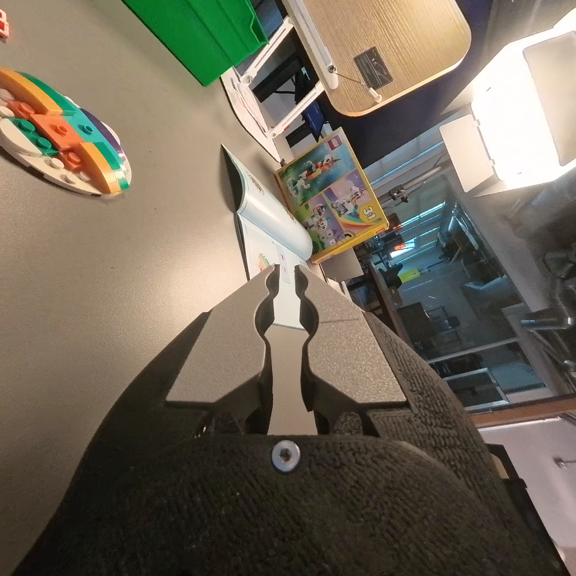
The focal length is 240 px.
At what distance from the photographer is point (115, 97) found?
7.05 inches

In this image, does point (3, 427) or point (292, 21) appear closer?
point (3, 427)

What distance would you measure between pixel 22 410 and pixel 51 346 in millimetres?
22

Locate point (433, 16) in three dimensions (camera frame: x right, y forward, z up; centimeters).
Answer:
(23.8, 39.4, 44.2)

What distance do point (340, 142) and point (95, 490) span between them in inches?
19.13

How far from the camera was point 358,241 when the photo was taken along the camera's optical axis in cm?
42.6

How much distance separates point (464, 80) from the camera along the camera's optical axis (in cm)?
162.5

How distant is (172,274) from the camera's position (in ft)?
0.512

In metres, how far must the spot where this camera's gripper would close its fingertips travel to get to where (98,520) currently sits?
0.128

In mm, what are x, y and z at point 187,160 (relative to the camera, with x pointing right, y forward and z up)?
(-94, 227, 120)

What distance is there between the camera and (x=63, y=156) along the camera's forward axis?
0.119 m

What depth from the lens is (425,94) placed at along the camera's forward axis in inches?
65.38

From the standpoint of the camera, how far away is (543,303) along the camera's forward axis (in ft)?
12.282

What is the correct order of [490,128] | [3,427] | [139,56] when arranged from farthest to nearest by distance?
1. [490,128]
2. [139,56]
3. [3,427]

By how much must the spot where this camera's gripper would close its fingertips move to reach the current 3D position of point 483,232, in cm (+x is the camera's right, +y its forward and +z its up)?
(343.2, 408.9, 95.3)

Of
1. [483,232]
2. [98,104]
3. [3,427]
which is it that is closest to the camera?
[3,427]

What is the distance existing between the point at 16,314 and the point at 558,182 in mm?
4218

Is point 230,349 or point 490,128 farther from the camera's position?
point 490,128

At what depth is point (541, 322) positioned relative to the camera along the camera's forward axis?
3921 millimetres

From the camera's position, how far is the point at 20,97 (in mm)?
114

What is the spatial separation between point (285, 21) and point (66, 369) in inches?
25.30

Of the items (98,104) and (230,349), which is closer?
(230,349)

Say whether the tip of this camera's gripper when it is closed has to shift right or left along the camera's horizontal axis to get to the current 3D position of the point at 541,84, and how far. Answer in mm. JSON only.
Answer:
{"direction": "right", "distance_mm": 366}

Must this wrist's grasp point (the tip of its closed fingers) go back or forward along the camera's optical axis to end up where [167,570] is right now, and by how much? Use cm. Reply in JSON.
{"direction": "back", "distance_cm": 11.6}

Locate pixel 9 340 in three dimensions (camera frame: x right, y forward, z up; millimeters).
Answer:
(-96, 84, -18)

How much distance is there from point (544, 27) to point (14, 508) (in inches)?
160.72

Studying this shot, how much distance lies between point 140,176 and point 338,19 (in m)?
0.495
